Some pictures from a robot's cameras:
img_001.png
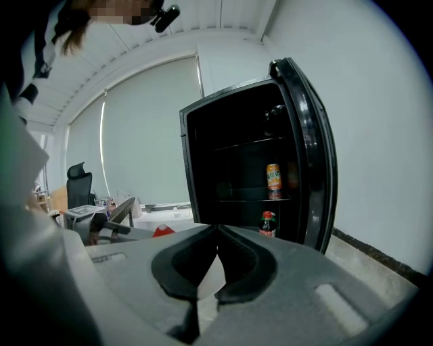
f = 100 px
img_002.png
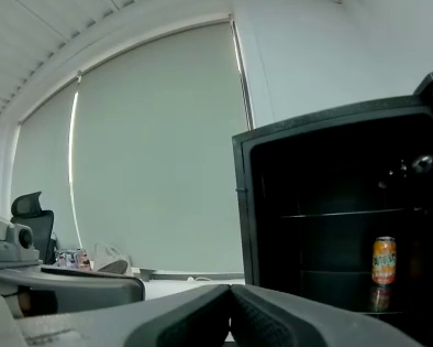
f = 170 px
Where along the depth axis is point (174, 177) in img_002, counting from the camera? Approximately 1.112 metres.
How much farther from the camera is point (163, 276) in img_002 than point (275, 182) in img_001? 0.691 metres.
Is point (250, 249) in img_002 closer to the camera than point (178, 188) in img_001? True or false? True.
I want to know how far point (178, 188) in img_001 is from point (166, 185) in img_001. Approximately 0.144 metres.
